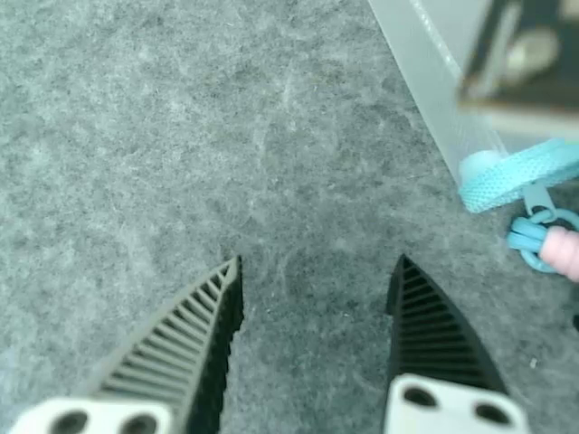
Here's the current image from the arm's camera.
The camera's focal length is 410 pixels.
Q1. Quick one: depth of the spot at pixel (332, 193)?
1: 37.5 cm 2: 80.3 cm 3: 17.5 cm
A1. 3

Q2. How far do you reckon the spot at pixel (241, 167) is from the spot at pixel (150, 420)?
1: 12.4 cm 2: 23.7 cm
A2. 1

Q3. Please identify which of the spot at pixel (318, 390) and the spot at pixel (150, 420) is nearest the camera.
1: the spot at pixel (150, 420) 2: the spot at pixel (318, 390)
A3. 1

Q4. distance camera the spot at pixel (241, 167)
1: 31.4 cm 2: 18.2 cm 3: 54.1 cm 4: 10.5 cm
A4. 2

Q5. How much distance lies between the spot at pixel (318, 390) and the spot at pixel (332, 193), point to point?
1: 7.9 cm 2: 12.1 cm 3: 18.4 cm
A5. 1

